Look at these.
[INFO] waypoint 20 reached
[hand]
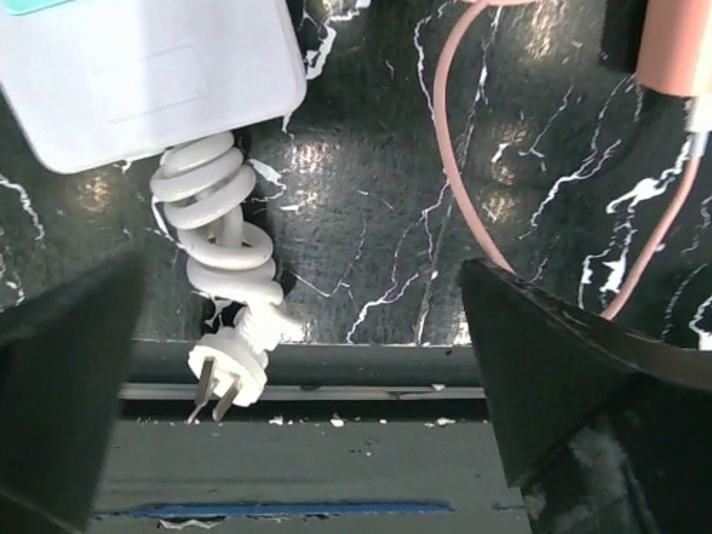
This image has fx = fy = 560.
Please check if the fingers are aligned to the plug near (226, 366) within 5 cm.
no

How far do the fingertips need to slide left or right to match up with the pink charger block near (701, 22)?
11.3 cm right

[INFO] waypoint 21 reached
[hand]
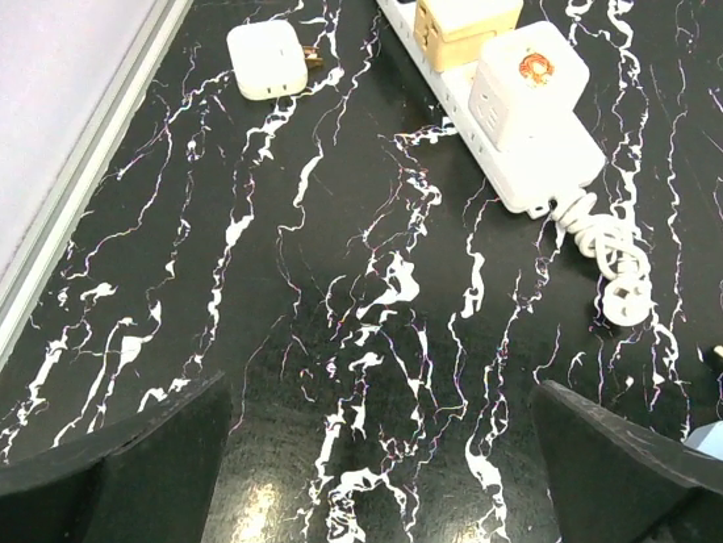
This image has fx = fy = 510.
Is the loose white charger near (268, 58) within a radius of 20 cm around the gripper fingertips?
no

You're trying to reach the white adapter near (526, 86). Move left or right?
right

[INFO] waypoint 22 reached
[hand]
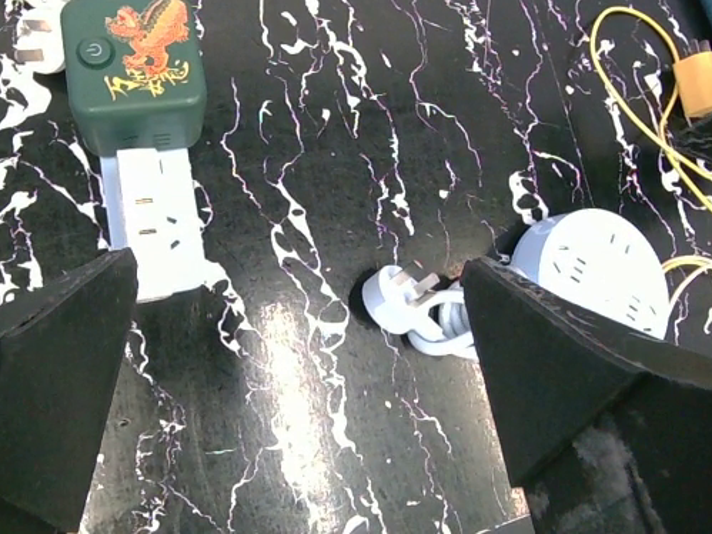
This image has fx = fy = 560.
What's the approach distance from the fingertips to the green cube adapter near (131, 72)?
approx. 10.9 cm

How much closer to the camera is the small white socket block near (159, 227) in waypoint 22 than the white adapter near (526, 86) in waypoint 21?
9.7 cm

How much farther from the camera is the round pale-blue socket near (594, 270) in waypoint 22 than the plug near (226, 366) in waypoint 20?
13.1 cm

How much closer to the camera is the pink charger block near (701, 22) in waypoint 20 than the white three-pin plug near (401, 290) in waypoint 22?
15.1 cm

